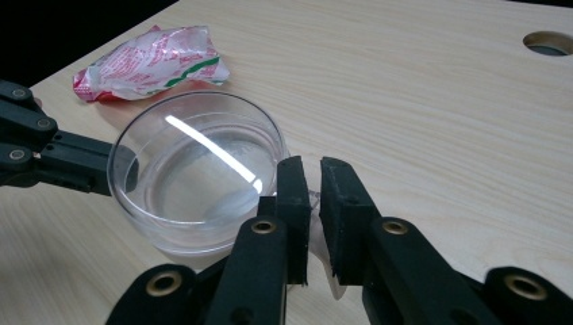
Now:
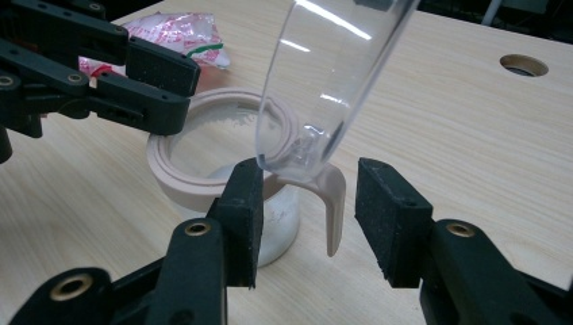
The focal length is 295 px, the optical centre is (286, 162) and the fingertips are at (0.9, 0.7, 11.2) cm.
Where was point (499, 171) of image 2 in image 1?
[527, 173]
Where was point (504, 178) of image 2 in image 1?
[533, 181]
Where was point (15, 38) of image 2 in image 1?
out of view
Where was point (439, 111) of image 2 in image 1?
[456, 108]
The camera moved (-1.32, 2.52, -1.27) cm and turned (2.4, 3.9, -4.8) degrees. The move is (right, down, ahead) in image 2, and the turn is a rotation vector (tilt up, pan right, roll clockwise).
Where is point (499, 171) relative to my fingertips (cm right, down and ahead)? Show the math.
Same point in image 1: (527, 173)
Lens distortion: small
With the camera's turn undone = (527, 173) rotated by (-2.4, -3.9, 4.8) degrees = (494, 203)
Disparity in y = 203 - 171 = 32 px
Pixels from centre = 203 - 162 = 41 px
Depth = (focal length · move down - pixels from centre · move ahead) / disparity = (295 · 2.52 - 41 · (-1.27)) / 32 = (743.4 - (-52.07)) / 32 = 795.47 / 32 = 24.9 cm
Right of the camera ≈ 18.2 cm
Down from the camera ≈ 0.8 cm
From the fingertips = (right, down, depth) - fingertips = (18.2, 0.8, 24.9) - (0.9, 0.7, 11.2) = (17.3, 0.1, 13.7) cm
Between the fingers? no
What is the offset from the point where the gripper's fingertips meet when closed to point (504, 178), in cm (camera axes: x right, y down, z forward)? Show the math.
Same point in image 1: (533, 181)
Lens distortion: small
With the camera's turn undone = (533, 181) rotated by (-2.4, -3.9, 4.8) degrees = (499, 211)
Disparity in y = 211 - 178 = 33 px
Pixels from centre = 211 - 162 = 49 px
Depth = (focal length · move down - pixels from centre · move ahead) / disparity = (295 · 2.52 - 49 · (-1.27)) / 33 = (743.4 - (-62.23)) / 33 = 805.63 / 33 = 24.4 cm
Right of the camera ≈ 18.3 cm
Down from the camera ≈ 1.3 cm
From the fingertips = (right, down, depth) - fingertips = (18.3, 1.3, 24.4) - (0.9, 0.7, 11.2) = (17.4, 0.6, 13.2) cm
Between the fingers? no
